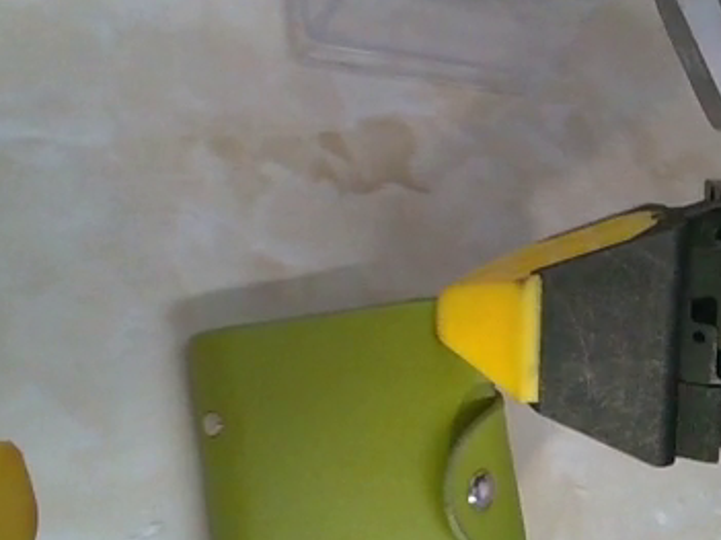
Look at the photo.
Q: Left or right: where is the card holder at (346,497) relative to the jaws?
A: Left
Q: Is the card holder at (346,497) still farther away than 10 centimetres along the line the tool tip is pointing? Answer yes or no.
A: No
